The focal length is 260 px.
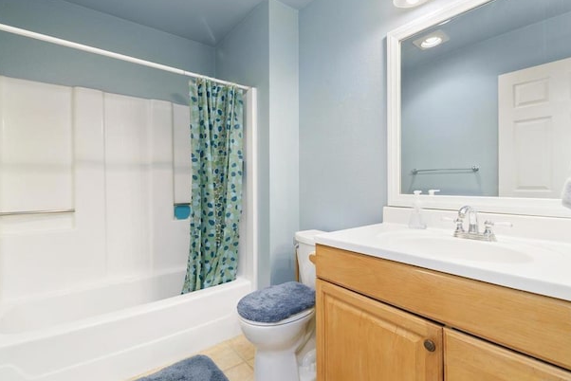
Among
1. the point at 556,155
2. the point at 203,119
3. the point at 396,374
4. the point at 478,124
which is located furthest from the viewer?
the point at 203,119

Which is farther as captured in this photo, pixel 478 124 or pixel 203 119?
pixel 203 119

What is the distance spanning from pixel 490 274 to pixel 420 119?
0.93m

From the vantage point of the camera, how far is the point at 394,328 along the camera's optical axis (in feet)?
2.64

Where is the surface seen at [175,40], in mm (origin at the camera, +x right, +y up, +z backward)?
(-995, 1363, -2319)

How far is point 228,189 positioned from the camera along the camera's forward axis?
187 cm

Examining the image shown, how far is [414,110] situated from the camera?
1.34 m

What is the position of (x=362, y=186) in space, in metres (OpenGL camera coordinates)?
(0.46, 0.03, -1.55)

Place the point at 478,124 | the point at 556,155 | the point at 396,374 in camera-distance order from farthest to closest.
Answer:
the point at 478,124 > the point at 556,155 > the point at 396,374

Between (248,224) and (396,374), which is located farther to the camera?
(248,224)

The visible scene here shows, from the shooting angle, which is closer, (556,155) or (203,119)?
(556,155)

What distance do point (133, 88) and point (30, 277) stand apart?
1538 mm

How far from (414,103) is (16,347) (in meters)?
2.21

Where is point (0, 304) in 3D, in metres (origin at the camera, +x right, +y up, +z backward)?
(-1.74, -0.70, -1.56)

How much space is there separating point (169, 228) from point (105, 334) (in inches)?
39.5

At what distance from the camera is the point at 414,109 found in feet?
4.41

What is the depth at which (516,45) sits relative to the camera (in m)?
1.03

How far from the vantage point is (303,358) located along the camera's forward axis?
145 cm

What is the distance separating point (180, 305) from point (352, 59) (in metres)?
1.84

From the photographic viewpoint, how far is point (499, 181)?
1071 millimetres

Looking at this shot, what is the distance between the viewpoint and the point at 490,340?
2.04ft

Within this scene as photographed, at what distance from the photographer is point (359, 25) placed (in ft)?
5.09

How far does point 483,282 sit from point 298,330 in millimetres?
893
